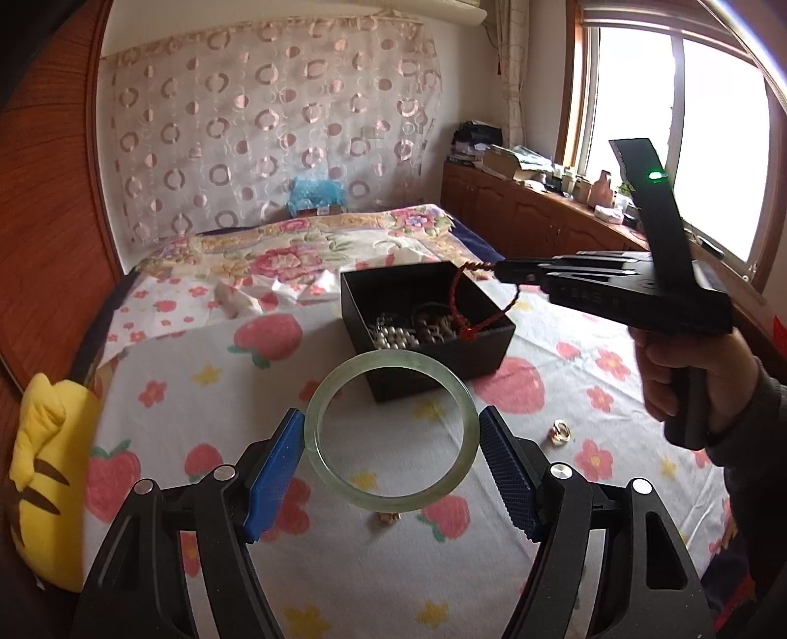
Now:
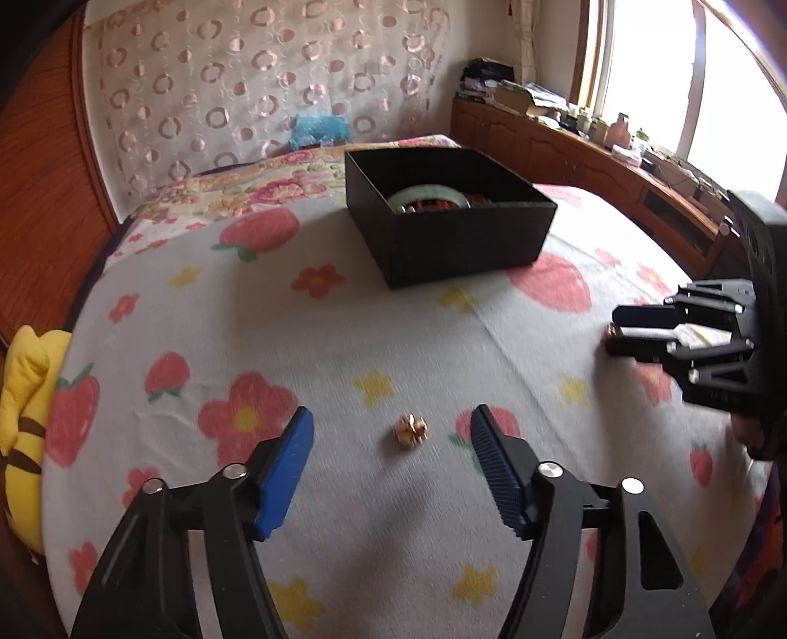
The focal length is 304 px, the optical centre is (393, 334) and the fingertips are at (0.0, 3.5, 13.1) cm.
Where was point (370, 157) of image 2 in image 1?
[360, 279]
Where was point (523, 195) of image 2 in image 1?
[489, 315]
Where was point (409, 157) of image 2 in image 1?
[394, 275]
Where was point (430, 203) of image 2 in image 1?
[410, 324]
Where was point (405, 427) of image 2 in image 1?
[386, 510]
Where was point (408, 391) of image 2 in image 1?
[388, 485]
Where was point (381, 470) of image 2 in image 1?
[369, 538]
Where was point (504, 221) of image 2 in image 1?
[468, 351]
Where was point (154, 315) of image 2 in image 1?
[182, 406]
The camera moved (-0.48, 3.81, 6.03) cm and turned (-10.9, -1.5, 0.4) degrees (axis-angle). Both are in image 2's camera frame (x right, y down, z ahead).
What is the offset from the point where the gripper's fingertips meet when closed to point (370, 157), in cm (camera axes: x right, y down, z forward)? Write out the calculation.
In image 1: (360, 279)
Lens distortion: too large to triangulate
Estimated depth: about 22.8 cm
Right of the camera: about -1.9 cm
Down from the camera: about -15.2 cm
Offset = (right, down, depth) - fingertips = (-1.9, -15.2, 22.8) - (0.0, 3.5, 13.1) = (-1.9, -18.7, 9.7) cm
If I closed now, would that point be between the fingertips? no
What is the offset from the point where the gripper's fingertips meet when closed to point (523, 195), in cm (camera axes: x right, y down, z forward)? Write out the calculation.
In image 1: (489, 315)
Lens distortion: too large to triangulate
Estimated depth: about 20.9 cm
Right of the camera: about 10.5 cm
Down from the camera: about -11.2 cm
Offset = (right, down, depth) - fingertips = (10.5, -11.2, 20.9) - (0.0, 3.5, 13.1) = (10.5, -14.7, 7.8) cm
If I closed now, would that point be between the fingertips? no
